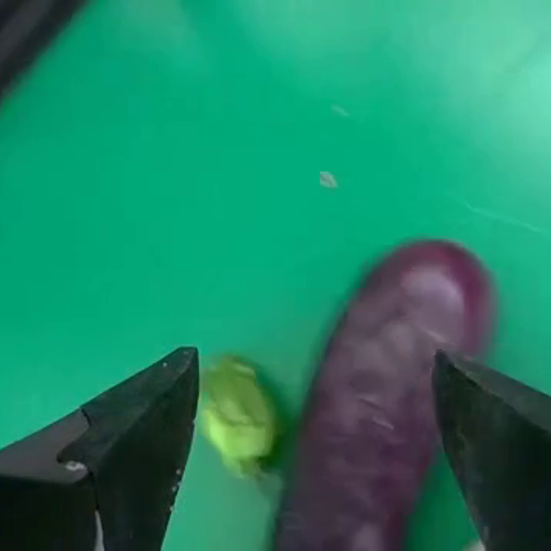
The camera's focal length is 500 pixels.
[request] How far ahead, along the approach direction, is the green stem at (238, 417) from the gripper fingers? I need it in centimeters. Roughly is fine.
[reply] 4 cm
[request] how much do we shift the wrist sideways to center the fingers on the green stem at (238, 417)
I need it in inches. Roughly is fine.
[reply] left 1 in
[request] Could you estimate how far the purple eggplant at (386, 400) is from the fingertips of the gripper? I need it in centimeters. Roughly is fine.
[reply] 3 cm
